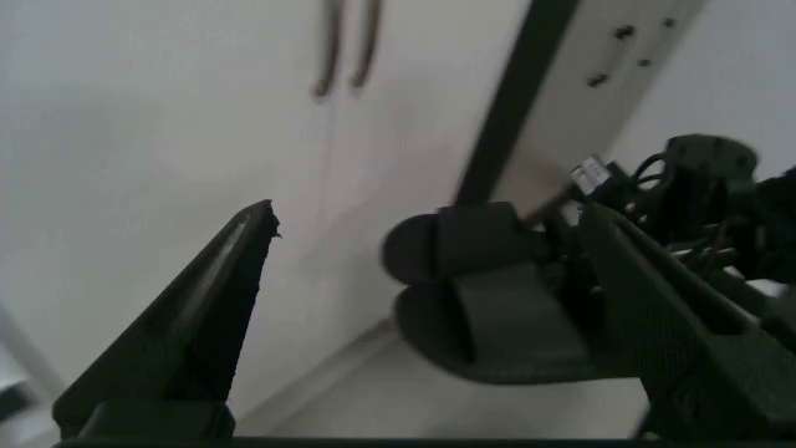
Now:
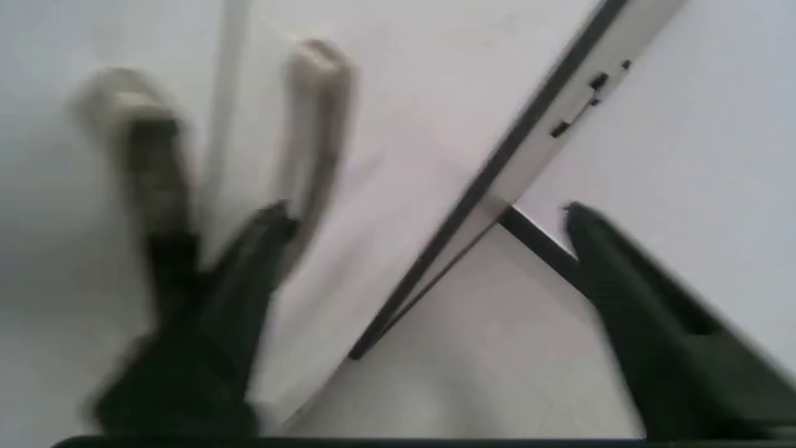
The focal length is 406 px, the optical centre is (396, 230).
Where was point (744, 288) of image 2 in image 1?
out of view
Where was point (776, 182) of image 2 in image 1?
out of view
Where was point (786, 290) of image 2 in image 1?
out of view
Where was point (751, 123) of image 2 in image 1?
out of view
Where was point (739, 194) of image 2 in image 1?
out of view
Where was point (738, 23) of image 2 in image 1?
out of view
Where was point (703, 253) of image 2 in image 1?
out of view
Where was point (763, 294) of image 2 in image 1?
out of view
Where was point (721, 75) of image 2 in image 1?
out of view
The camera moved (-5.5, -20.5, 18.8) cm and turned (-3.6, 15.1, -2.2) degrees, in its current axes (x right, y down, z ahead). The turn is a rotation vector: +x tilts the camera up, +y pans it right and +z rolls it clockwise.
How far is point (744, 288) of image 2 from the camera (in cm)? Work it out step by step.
Same point in image 1: out of view, so can't triangulate
Estimated depth ~ 100.5 cm
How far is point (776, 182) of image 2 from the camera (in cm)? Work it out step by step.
Same point in image 1: out of view, so can't triangulate
Estimated depth ~ 88.2 cm
